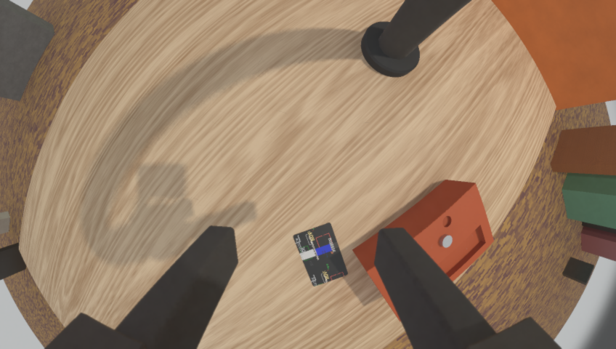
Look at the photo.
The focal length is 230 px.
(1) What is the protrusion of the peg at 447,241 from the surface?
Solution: Approximately 0.7 centimetres.
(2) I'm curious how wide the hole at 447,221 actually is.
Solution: Approximately 1.4 centimetres.
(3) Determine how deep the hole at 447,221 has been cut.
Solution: Approximately 0.6 centimetres.
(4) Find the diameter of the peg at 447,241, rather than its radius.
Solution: Approximately 1.6 centimetres.
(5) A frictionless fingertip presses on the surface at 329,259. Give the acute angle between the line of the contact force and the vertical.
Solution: Approximately 0 degrees.
